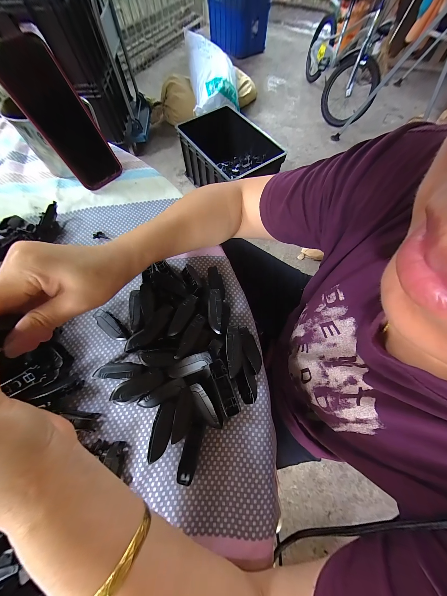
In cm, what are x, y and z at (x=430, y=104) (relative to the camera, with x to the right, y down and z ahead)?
(143.6, -134.1, 134.6)

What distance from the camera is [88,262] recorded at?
154 mm

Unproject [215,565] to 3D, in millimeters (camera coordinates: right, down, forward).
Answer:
(-6, 202, 146)

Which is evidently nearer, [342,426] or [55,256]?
[55,256]

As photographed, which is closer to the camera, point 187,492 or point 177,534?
point 177,534

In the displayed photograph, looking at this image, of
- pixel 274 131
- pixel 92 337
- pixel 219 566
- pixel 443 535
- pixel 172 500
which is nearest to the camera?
pixel 443 535

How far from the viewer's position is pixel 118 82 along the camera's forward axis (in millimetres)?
1410

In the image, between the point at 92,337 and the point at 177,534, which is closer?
the point at 177,534

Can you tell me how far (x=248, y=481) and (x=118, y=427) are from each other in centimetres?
14.8

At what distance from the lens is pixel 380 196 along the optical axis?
17.3 centimetres

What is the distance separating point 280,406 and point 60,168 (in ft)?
2.100

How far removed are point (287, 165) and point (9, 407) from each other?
81.67 inches

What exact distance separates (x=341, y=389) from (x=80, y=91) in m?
1.904

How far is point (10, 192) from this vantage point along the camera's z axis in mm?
335

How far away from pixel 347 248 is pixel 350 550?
257 millimetres

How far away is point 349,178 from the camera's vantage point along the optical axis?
18.5 centimetres

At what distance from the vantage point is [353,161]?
0.186m

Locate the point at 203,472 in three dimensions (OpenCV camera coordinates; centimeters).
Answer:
(-2.0, 17.8, 19.8)

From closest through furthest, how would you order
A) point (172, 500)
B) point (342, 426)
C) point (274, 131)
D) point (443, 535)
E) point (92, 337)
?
point (443, 535) < point (172, 500) < point (342, 426) < point (92, 337) < point (274, 131)

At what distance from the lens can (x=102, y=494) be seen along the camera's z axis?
129 mm

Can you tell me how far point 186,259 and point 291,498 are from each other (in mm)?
1086

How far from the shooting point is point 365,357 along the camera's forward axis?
0.657 ft

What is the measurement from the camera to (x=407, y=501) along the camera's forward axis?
140 mm
